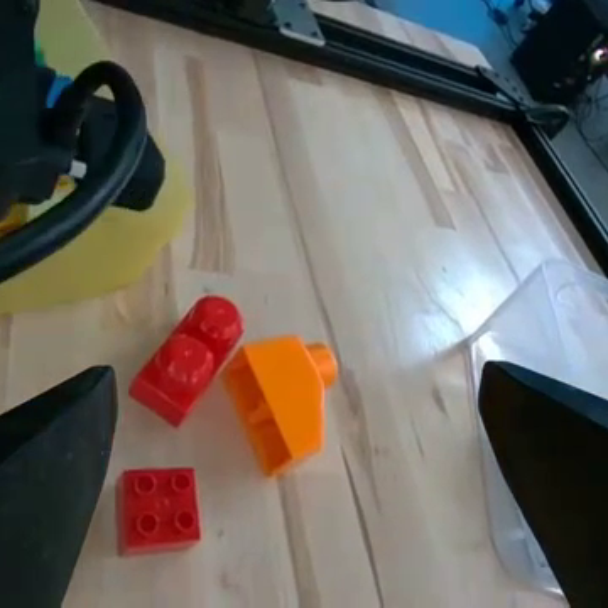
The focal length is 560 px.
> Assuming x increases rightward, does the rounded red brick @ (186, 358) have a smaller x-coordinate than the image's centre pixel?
Yes
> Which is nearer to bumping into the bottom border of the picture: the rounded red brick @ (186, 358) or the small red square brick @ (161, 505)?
The small red square brick
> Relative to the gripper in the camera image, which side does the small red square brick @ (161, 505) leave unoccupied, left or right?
Right
